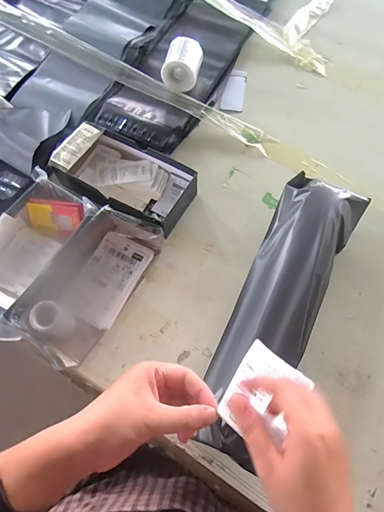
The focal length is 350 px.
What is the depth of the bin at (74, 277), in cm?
50.8
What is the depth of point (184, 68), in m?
0.613
